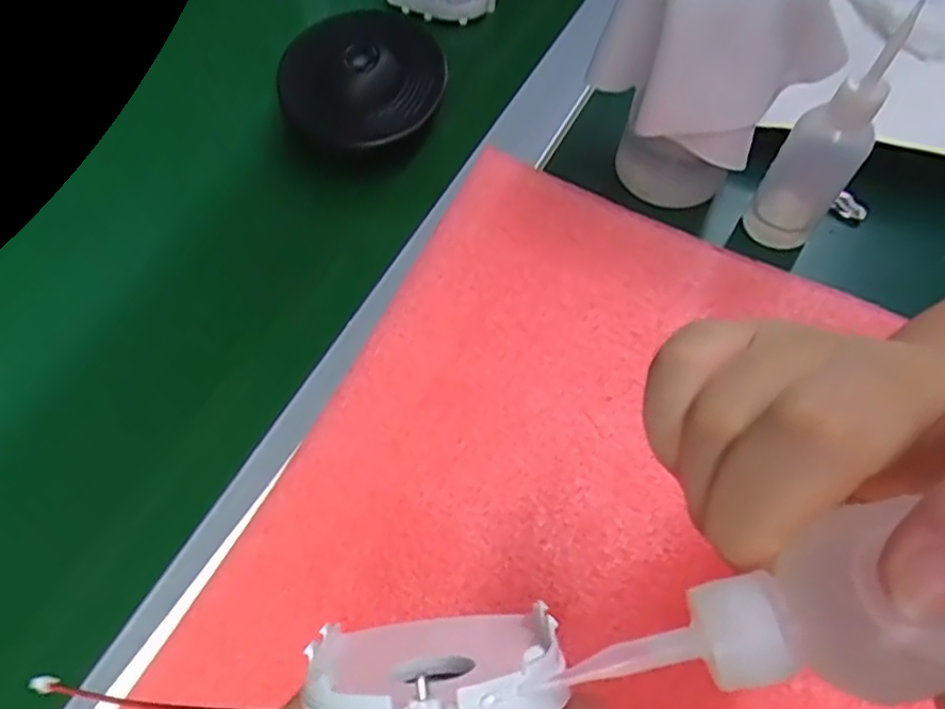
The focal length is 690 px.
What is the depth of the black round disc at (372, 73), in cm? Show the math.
Endpoints: (276, 80), (447, 79)
Actual size ~ 9.9 cm
Apparent size = sqrt((447 - 276)**2 + (80 - 79)**2) = 171 px
Depth = focal length * actual size / apparent size = 690 * 9.9 / 171 = 39.9 cm
